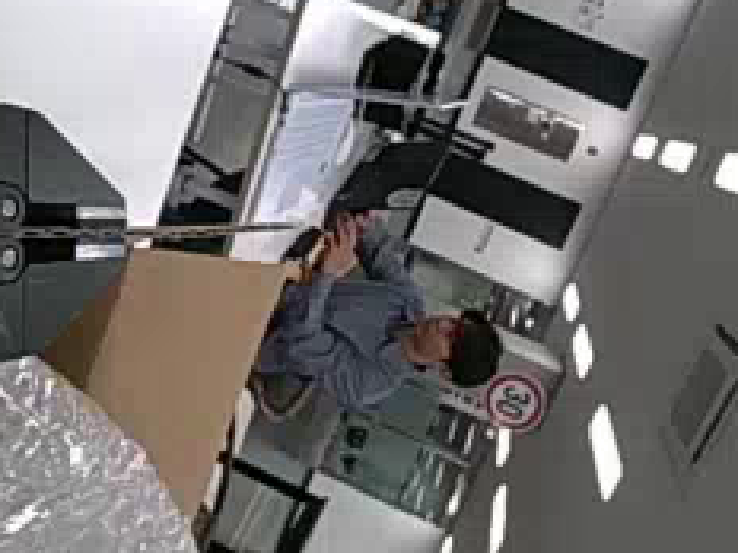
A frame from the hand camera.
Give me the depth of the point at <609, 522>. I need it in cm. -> 437.0 centimeters or so.
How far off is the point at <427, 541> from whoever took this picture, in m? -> That's 8.153 meters.
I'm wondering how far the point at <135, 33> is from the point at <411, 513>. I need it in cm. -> They're about 846.4 centimeters apart.
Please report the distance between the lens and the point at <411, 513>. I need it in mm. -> Maybe 8330 millimeters.
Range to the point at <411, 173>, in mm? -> It's 1589 millimeters away.
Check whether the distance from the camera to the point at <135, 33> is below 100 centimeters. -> Yes.
